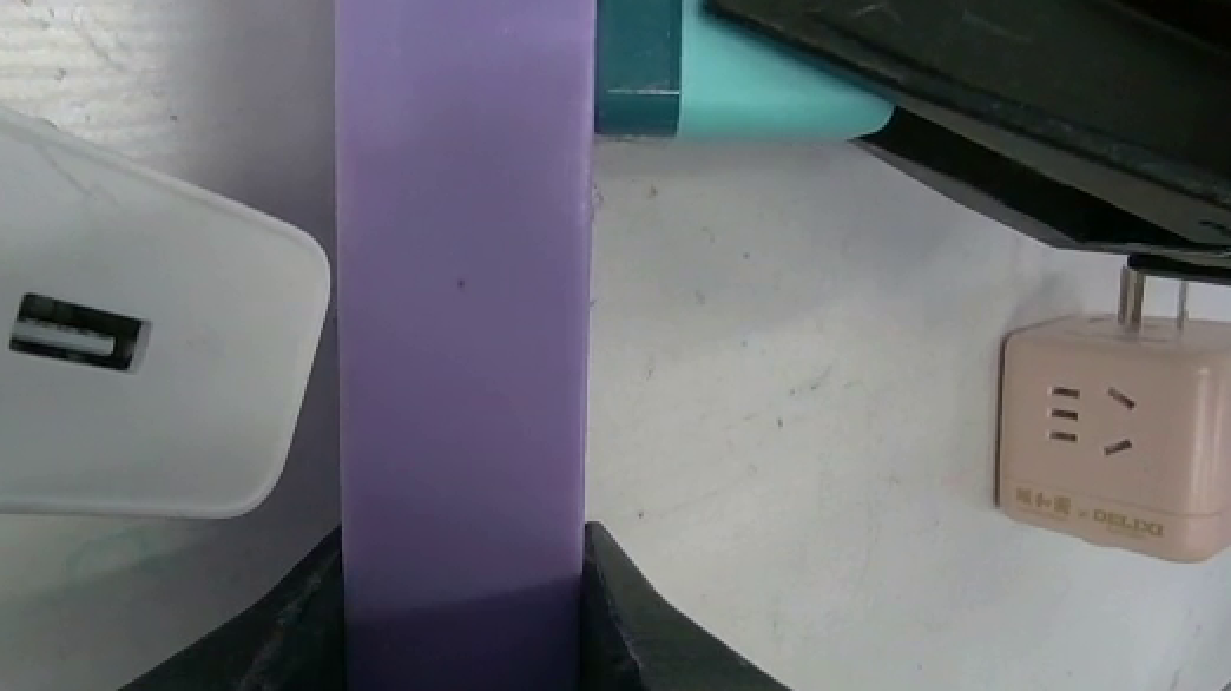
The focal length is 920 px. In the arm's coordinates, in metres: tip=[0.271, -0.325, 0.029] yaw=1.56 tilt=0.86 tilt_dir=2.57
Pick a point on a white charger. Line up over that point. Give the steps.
White charger: pixel (12, 319)
Spot straight below the gripper: (410, 502)
Error right in the picture ≈ -0.066 m
Error up in the picture ≈ 0.040 m
Picture right, in the arm's axes = (cos(yaw), sin(yaw)) = (cos(1.56), sin(1.56)) = (0.011, 1.000)
Picture up, in the arm's axes = (-sin(yaw), cos(yaw)) = (-1.000, 0.011)
Move = error right * picture right + error up * picture up = -0.066 * (0.011, 1.000) + 0.040 * (-1.000, 0.011) = (-0.041, -0.066) m
Goal = tip + move = (0.271, -0.325) + (-0.041, -0.066) = (0.230, -0.391) m
Length of the move = sqrt((-0.041)^2 + (-0.066)^2) = 0.078 m
Lined up to begin with (within 0.02 m)? 0.078 >= 0.02, so no
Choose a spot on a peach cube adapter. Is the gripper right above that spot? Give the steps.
Peach cube adapter: pixel (1128, 435)
Spot straight below the gripper: (410, 502)
Error right in the picture ≈ 0.198 m
Error up in the picture ≈ -0.002 m
Picture right, in the arm's axes = (cos(yaw), sin(yaw)) = (cos(1.56), sin(1.56)) = (0.011, 1.000)
Picture up, in the arm's axes = (-sin(yaw), cos(yaw)) = (-1.000, 0.011)
Move = error right * picture right + error up * picture up = 0.198 * (0.011, 1.000) + (-0.002) * (-1.000, 0.011) = (0.004, 0.198) m
Goal = tip + move = (0.271, -0.325) + (0.004, 0.198) = (0.275, -0.127) m
Length of the move = sqrt(0.004^2 + 0.198^2) = 0.198 m
Lined up (within 0.02 m)? 0.198 >= 0.02, so no
